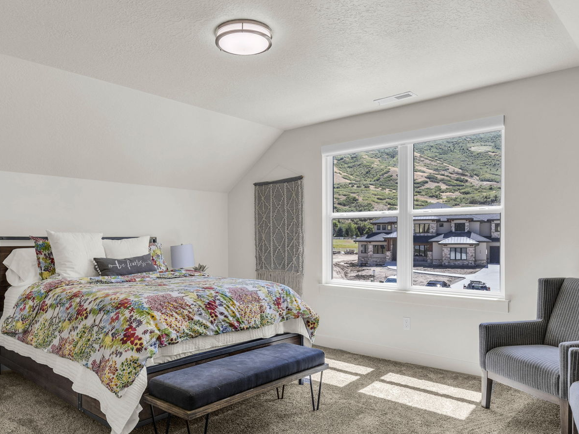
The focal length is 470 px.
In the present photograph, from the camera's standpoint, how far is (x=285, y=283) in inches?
211

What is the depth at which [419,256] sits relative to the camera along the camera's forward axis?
4.57 m

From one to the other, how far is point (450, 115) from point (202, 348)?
296cm

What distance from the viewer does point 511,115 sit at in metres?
3.97

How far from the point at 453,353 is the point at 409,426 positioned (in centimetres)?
144

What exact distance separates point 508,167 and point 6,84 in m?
3.97

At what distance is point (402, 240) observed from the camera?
4.64m

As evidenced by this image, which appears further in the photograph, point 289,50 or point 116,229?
point 116,229

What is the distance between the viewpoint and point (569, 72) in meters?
3.71

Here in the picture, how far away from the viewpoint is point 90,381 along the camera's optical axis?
8.52 feet

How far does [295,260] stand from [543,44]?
305 cm

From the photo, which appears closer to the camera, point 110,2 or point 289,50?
point 110,2

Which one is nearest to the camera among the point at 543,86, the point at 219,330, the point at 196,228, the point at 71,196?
the point at 219,330

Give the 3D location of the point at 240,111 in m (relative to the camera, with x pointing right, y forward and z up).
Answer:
(-0.50, 4.71, 1.04)

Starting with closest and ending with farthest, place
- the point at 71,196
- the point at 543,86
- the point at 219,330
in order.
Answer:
1. the point at 219,330
2. the point at 543,86
3. the point at 71,196

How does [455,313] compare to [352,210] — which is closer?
[455,313]

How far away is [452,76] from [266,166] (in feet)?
8.27

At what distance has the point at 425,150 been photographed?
456 centimetres

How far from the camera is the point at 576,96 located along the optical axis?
3.67 meters

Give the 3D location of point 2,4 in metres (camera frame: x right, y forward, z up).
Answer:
(-1.52, 2.46, 1.12)

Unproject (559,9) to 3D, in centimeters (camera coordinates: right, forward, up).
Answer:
(141, 263, 108)

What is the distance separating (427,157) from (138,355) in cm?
325

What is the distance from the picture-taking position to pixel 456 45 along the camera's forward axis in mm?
3170
